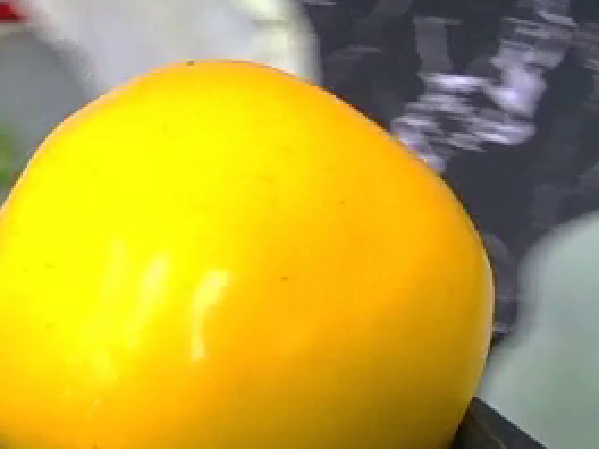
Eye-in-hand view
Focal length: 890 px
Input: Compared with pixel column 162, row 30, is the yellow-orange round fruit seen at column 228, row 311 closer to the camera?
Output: Yes.
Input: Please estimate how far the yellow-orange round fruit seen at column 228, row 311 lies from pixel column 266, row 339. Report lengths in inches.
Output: 0.2in.
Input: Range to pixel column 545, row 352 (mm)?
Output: 369mm.
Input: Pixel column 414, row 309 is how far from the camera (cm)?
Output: 11.4cm.
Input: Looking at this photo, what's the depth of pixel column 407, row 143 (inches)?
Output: 19.1in.
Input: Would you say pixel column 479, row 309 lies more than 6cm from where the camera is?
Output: Yes.
